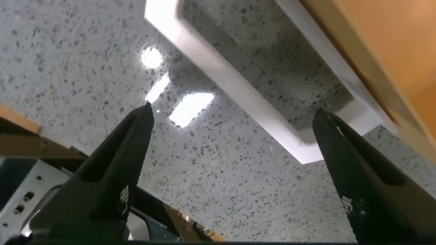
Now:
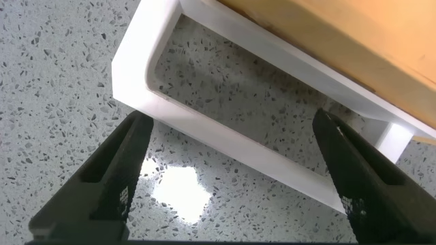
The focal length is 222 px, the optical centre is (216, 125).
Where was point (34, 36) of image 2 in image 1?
out of view
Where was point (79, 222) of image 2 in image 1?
on the gripper
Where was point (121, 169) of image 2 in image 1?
on the gripper
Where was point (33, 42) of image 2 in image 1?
out of view
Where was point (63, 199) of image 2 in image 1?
on the gripper
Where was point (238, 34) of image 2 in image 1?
out of view
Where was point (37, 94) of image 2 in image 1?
out of view
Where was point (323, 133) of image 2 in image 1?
on the gripper
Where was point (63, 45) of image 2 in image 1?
out of view
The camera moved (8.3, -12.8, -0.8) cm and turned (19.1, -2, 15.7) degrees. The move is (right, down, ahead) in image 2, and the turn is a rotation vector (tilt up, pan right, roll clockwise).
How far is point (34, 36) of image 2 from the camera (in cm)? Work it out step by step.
In image 1: out of view, so can't triangulate
Depth by eye: about 13.7 cm
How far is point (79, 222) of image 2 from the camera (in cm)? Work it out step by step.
In image 1: it moves with the camera, so can't triangulate
Depth by eye: about 6.5 cm
